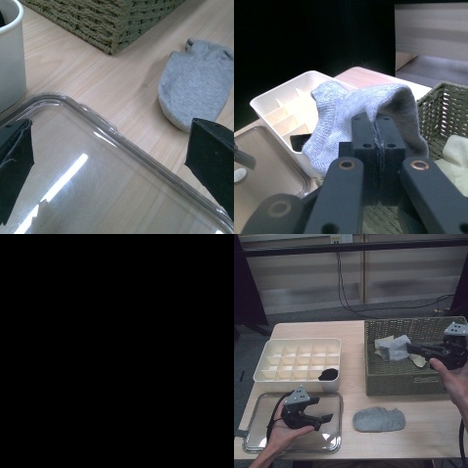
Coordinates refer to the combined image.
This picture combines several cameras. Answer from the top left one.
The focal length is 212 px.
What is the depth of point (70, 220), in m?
0.14
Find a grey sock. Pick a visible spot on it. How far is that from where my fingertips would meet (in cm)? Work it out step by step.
Where the fingertips would meet: pixel (109, 129), depth ≈ 11.2 cm
Grey sock: pixel (199, 80), depth ≈ 22.9 cm
Forward = object depth - fingertip depth = 22.9 - 11.2 = 11.7 cm
Right of the fingertips ≈ 11.0 cm
Down from the fingertips ≈ -4.6 cm
Straight-line distance = √(forward² + right² + down²) = √(11.7² + 11.0² + (-4.6)²) = 16.7 cm
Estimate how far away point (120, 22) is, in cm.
20.8
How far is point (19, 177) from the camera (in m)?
0.08
